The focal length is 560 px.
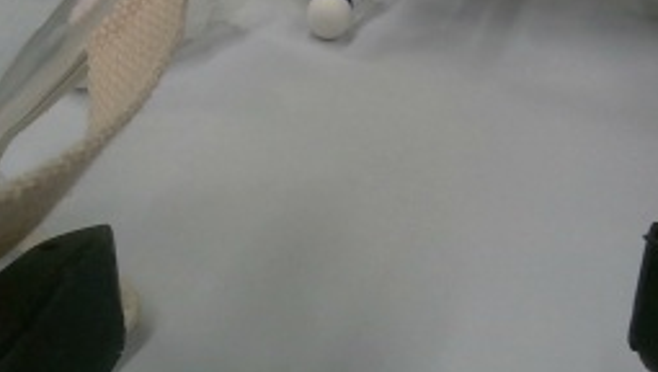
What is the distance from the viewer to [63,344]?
7.0 centimetres

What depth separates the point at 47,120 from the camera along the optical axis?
24.6 cm

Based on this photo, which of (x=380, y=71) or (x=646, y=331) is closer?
(x=646, y=331)

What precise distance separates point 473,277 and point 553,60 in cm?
19.8

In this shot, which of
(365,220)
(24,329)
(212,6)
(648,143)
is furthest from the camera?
(212,6)

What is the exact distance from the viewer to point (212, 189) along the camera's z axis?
221 mm

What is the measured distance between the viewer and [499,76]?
0.32 meters

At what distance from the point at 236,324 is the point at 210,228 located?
44 millimetres

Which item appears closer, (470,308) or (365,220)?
(470,308)

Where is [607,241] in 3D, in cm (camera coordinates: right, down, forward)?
(11.1, 2.2, 22.4)

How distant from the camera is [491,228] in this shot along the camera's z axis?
0.727 feet

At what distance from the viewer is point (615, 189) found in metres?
0.25

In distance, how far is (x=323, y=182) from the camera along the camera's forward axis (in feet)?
0.76

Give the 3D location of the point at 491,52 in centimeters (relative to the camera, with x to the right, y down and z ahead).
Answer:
(9.7, -7.9, 34.2)

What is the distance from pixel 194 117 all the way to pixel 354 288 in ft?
0.39

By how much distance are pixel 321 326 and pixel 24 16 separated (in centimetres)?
26.0

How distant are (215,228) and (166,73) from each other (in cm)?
11.3

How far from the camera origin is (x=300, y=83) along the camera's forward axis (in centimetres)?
28.9

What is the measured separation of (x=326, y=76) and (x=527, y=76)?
118mm

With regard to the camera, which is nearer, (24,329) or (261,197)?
(24,329)

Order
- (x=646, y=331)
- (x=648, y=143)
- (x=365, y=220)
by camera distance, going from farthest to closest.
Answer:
(x=648, y=143), (x=365, y=220), (x=646, y=331)

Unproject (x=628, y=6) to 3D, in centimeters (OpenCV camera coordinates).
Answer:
(22.5, -13.4, 43.0)

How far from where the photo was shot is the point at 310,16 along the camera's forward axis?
12.76 inches
